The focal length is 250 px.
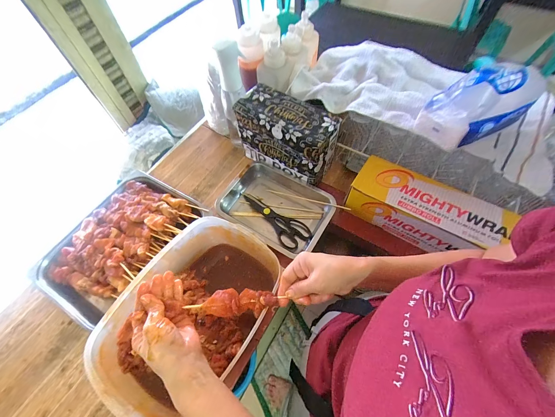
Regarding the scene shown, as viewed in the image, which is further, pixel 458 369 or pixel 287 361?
pixel 287 361

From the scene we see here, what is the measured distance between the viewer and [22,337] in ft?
1.628

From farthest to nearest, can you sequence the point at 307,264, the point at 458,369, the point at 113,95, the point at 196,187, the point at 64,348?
1. the point at 113,95
2. the point at 196,187
3. the point at 64,348
4. the point at 307,264
5. the point at 458,369

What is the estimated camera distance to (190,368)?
1.011 feet

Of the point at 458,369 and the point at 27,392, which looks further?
the point at 27,392

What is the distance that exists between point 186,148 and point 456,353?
738 millimetres

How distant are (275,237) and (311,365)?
0.274 m

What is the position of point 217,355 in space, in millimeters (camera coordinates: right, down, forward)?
(-106, 261, 442)

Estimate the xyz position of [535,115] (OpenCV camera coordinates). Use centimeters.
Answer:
(54.5, -19.6, 52.6)

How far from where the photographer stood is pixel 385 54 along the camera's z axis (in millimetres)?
649

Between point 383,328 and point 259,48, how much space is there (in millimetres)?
695

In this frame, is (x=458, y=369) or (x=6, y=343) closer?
(x=458, y=369)

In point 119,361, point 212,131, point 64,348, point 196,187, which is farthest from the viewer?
point 212,131

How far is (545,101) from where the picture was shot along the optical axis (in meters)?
0.526

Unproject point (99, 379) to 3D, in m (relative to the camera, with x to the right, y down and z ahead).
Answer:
(-0.256, 0.245, 0.358)

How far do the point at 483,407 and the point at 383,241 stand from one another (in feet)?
1.487

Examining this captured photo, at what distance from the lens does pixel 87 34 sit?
943mm

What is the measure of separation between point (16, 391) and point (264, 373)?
0.879 meters

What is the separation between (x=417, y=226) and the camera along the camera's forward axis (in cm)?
52.2

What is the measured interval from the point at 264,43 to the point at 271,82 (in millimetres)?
91

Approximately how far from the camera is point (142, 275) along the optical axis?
1.404 ft

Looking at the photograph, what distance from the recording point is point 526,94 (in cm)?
45.4

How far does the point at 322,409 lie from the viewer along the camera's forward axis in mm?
344
